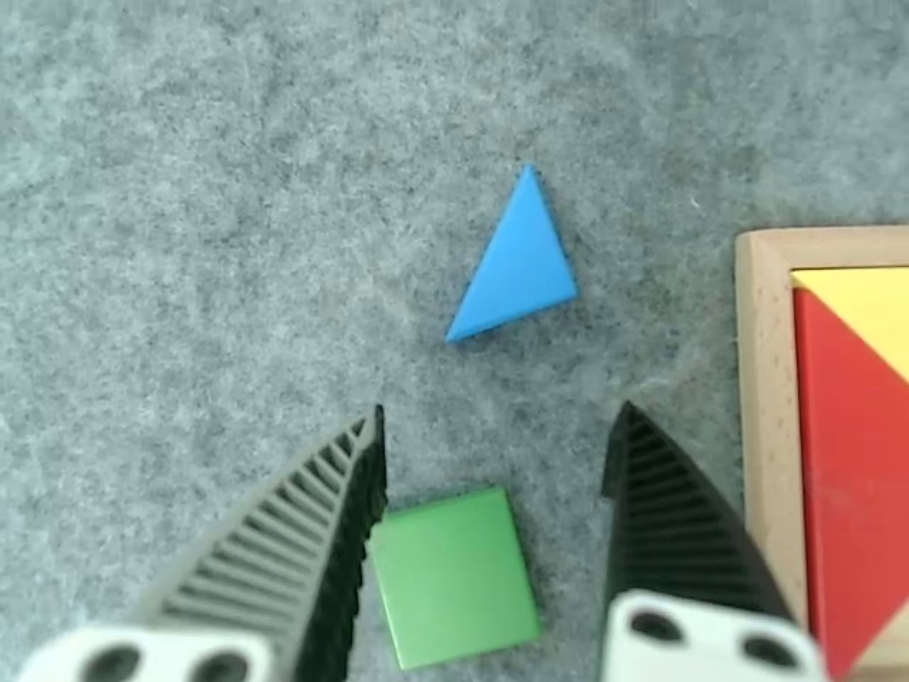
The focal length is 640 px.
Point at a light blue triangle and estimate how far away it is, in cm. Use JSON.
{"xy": [514, 269], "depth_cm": 15.3}
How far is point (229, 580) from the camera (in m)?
0.082
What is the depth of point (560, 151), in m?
0.163
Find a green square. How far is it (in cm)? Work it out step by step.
Location: (452, 573)
Endpoints: (434, 503), (472, 654)
Size in the image = √((472 − 434)² + (654 − 503)²) = 156 px
Actual size ≈ 3.7 cm
Distance from the camera = focal length × actual size / size in the image = 640 × 3.7 / 156 = 15.2 cm
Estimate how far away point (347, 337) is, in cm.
16.0
